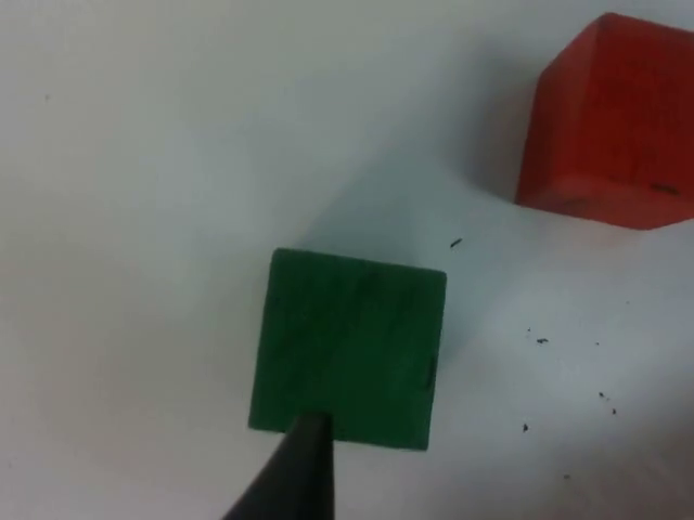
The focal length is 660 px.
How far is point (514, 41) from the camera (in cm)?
24.1
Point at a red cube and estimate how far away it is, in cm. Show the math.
Pixel: (608, 159)
Edges: (602, 221), (640, 21)
Span in the image = sqrt((640 - 602)^2 + (221 - 21)^2) = 204 px
Real span ≈ 6.3 cm
Depth = focal length * real span / span in the image = 660 * 6.3 / 204 = 20.4 cm
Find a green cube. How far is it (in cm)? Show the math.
Pixel: (350, 335)
Edges: (337, 438), (361, 260)
Span in the image = sqrt((361 - 337)^2 + (438 - 260)^2) = 180 px
Real span ≈ 4.8 cm
Depth = focal length * real span / span in the image = 660 * 4.8 / 180 = 17.6 cm
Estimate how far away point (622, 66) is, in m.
0.190
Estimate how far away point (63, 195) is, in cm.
22.5
